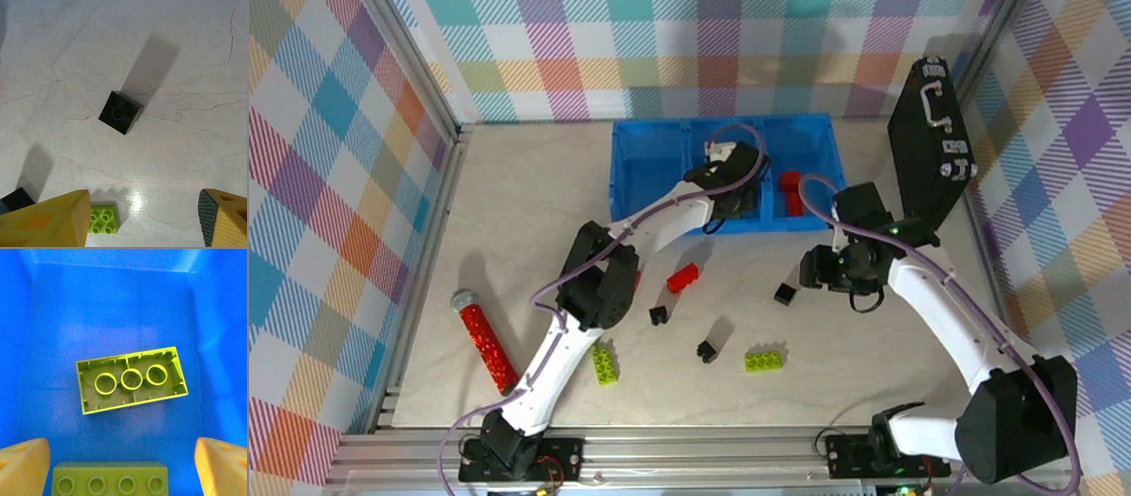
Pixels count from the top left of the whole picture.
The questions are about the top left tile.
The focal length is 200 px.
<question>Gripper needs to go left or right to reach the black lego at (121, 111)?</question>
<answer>Confirmed: left.</answer>
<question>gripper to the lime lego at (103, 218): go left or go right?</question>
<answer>Should be left.</answer>
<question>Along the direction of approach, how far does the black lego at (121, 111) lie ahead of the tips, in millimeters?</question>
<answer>113 millimeters.</answer>
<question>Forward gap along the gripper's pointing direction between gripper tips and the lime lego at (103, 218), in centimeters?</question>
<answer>Approximately 9.2 centimeters.</answer>
